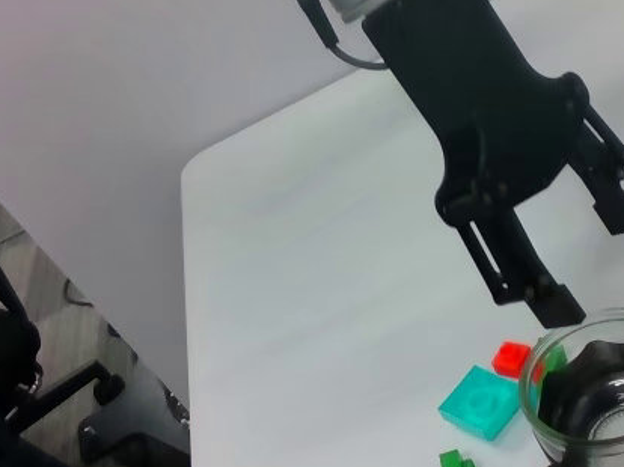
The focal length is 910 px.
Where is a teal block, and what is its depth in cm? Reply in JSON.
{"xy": [481, 405], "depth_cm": 44.1}
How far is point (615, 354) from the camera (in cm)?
41.0
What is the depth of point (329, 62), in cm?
79.7
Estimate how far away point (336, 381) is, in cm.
51.6
